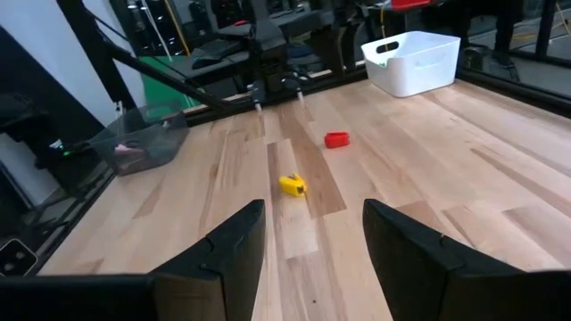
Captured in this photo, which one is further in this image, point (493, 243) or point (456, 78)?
point (456, 78)

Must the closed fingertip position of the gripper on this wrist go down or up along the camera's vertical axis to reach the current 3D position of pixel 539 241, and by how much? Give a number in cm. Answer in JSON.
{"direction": "down", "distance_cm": 5.0}

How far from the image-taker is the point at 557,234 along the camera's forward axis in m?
0.242

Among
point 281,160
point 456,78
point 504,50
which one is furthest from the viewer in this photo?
point 504,50

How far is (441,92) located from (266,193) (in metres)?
0.395

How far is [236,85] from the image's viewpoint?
110.8cm

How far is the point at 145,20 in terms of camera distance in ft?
11.696

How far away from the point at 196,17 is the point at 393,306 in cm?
414.3

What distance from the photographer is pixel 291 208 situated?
1.180ft

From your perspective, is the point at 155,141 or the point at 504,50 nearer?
the point at 155,141

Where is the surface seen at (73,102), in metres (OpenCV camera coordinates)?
(-1.961, -0.528, 2.575)

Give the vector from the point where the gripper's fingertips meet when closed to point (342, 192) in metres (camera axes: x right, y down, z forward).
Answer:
(0.054, 0.021, 0.253)

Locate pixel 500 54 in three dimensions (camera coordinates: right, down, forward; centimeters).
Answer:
(199.8, -100.5, 270.8)

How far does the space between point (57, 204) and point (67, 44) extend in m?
1.580

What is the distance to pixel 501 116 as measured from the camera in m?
0.421

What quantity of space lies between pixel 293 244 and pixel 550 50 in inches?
139.21

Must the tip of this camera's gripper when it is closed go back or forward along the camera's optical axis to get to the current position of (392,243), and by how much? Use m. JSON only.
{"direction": "back", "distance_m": 0.028}

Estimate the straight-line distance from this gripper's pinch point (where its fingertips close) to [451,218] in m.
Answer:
0.233

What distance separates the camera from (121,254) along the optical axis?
36.3 centimetres

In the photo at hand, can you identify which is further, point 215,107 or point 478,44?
point 478,44

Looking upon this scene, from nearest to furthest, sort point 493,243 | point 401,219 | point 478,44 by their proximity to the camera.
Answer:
point 401,219, point 493,243, point 478,44

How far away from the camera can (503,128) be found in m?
0.393

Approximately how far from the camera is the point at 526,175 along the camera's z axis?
12.14 inches

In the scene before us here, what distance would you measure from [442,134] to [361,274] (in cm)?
26.7

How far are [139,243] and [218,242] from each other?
0.361 metres

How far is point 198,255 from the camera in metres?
0.065

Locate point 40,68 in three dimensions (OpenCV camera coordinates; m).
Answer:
(-2.081, -0.769, 2.372)
